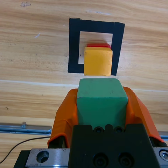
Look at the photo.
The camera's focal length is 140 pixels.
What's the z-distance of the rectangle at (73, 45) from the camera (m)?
Its depth is about 0.269 meters.
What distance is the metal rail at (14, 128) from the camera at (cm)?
Looks like 32.9 centimeters.
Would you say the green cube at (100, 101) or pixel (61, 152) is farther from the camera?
The green cube at (100, 101) is further.
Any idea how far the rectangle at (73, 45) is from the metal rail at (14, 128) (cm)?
Around 23.8 centimeters, point to point.
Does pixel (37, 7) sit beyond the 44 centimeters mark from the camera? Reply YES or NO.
NO
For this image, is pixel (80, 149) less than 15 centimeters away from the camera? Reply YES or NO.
YES
